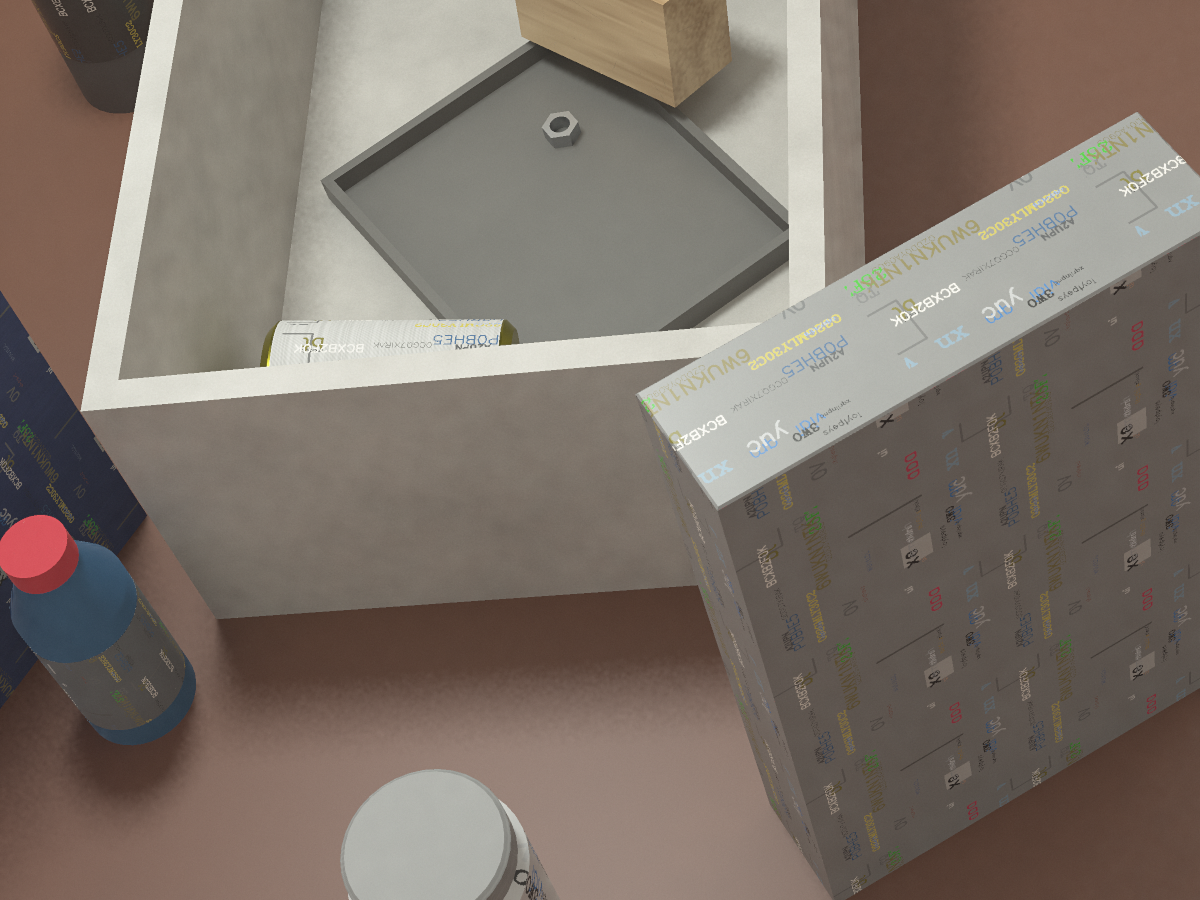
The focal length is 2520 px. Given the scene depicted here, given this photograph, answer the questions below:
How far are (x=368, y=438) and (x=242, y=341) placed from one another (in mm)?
176

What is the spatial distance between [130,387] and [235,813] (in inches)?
7.92

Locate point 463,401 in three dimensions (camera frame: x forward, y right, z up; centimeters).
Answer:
(99.3, -5.4, 1.9)

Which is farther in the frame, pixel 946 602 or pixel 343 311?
pixel 343 311

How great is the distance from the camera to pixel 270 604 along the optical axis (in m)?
1.134

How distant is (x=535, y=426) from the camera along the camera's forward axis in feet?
3.301

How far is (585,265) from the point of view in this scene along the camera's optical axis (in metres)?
1.210

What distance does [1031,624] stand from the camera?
919 millimetres

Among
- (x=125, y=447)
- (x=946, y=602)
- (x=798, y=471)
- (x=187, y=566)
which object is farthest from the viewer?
(x=187, y=566)

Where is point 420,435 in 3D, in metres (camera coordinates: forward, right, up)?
(1.015, -0.072, 0.006)

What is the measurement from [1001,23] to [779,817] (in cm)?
44.1

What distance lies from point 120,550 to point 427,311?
0.186 metres

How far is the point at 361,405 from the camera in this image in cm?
99.8

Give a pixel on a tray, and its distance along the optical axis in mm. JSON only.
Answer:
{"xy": [562, 212], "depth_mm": 1231}

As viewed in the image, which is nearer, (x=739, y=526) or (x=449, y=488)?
(x=739, y=526)

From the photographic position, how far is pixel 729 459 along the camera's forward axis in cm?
77.3

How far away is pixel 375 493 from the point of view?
105.2cm

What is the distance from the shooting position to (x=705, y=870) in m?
1.031
